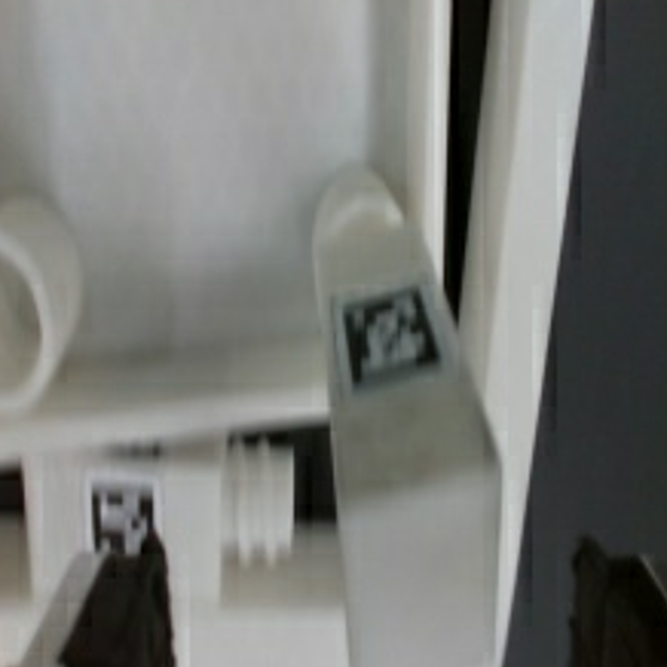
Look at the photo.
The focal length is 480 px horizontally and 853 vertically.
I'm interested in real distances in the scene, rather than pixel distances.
point (267, 87) → point (261, 494) length:
8 centimeters.
line length point (123, 432) to point (261, 71):
8 centimeters.
point (261, 71) range from camera:
17 centimeters.
depth at point (426, 402):
10 centimeters.
